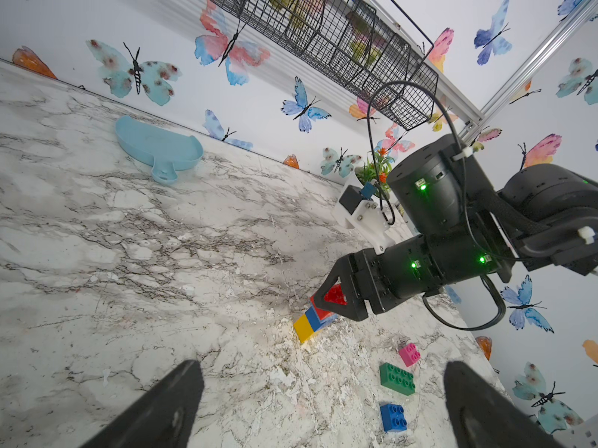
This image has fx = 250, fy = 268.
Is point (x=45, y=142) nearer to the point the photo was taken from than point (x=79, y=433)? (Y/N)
N
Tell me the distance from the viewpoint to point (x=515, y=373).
63.7 centimeters
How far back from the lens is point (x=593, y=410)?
50.9 centimeters
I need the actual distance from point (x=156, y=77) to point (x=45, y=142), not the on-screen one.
25.4 centimeters
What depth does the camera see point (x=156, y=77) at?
58.0 centimeters
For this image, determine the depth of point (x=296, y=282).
47.9 centimeters
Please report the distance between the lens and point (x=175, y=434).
8.5 centimeters
